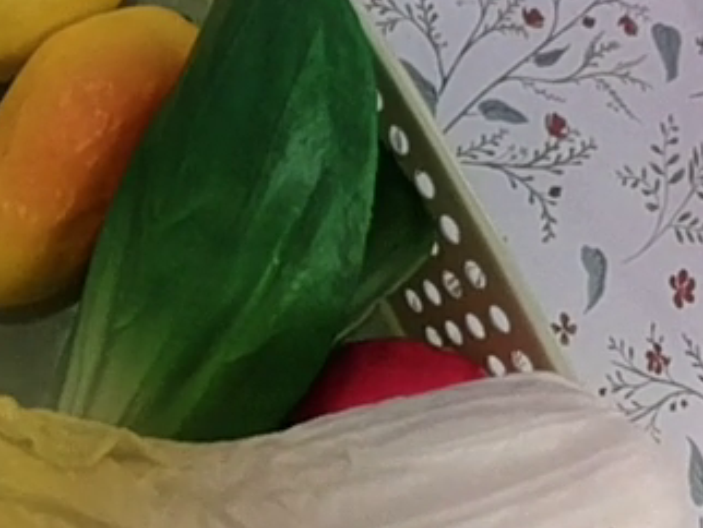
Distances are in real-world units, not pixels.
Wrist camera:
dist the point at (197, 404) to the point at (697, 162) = 27 centimeters
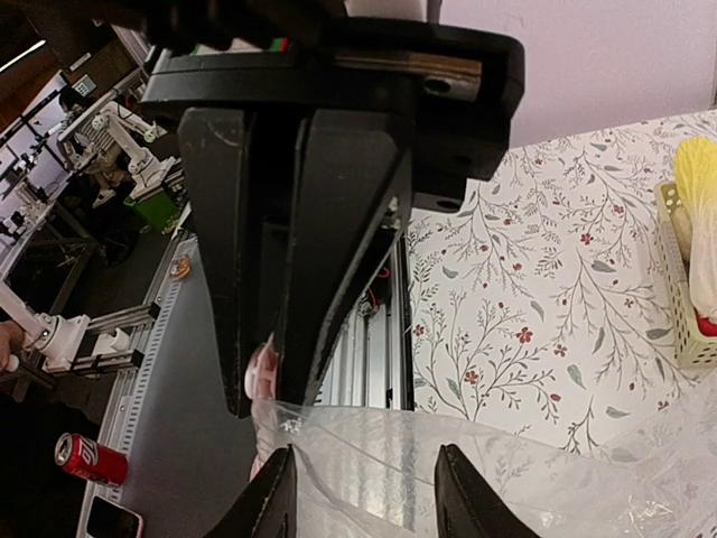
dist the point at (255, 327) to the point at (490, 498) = 7 centimeters
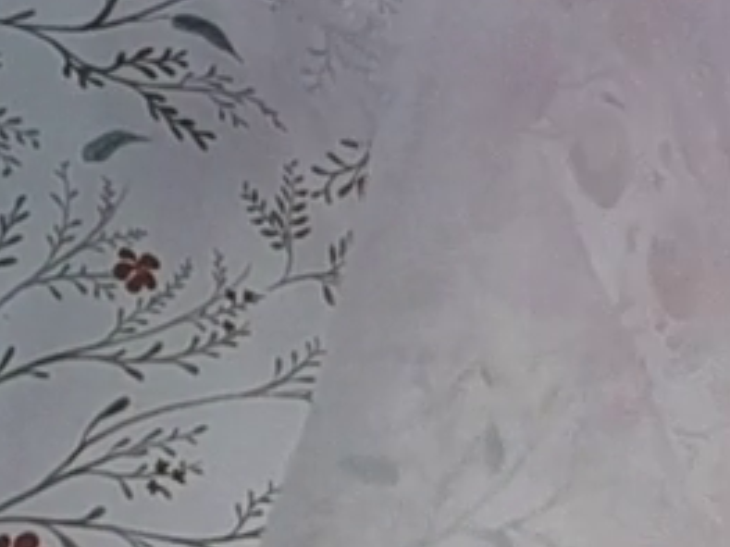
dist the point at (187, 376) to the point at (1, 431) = 6 centimeters
